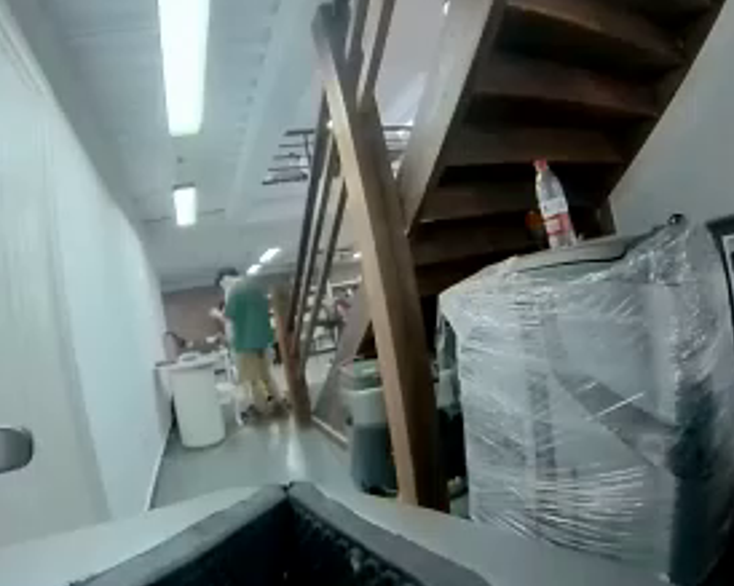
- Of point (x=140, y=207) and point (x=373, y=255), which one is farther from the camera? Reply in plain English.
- Seen from the camera, of point (x=373, y=255) and point (x=140, y=207) the further one is point (x=140, y=207).
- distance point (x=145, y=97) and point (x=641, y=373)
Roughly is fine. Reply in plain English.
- From point (x=145, y=97) to point (x=641, y=373) it is 285 centimeters.
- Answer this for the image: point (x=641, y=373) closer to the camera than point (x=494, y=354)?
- Yes.
